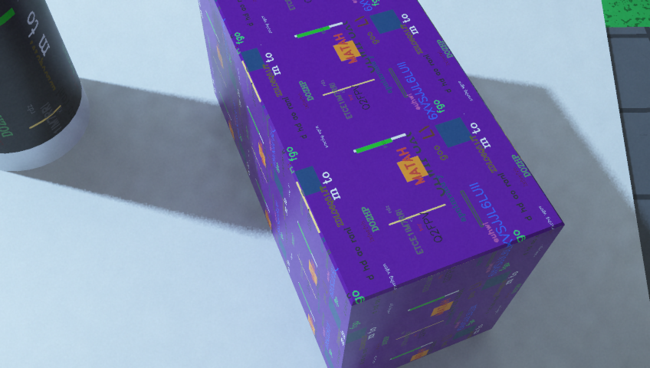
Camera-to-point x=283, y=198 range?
~24.4 centimetres
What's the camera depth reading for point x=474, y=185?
~21.0 centimetres
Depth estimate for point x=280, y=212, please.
~26.0 centimetres
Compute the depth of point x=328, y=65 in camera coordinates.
~23.3 centimetres
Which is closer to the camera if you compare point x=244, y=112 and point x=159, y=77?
point x=244, y=112
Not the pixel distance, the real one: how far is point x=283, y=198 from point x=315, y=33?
~6.0 centimetres
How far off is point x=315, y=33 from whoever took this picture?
~24.1 centimetres
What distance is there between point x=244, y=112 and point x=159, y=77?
~10.2 centimetres
